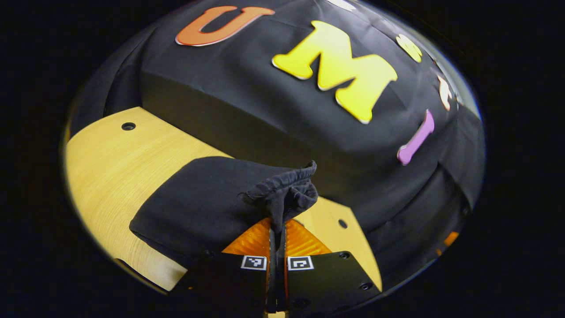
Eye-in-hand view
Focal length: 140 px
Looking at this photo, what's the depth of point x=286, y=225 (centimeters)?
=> About 11.8 cm from the camera.
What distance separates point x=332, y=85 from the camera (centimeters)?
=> I'd estimate 32.0 cm.
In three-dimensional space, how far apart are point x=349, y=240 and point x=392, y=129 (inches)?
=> I get 19.0 in.
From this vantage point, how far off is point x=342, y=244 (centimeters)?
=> Somewhere near 36.0 cm.
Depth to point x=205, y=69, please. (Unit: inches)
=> About 10.7 in.
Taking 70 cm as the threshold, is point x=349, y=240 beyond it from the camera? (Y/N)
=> N.
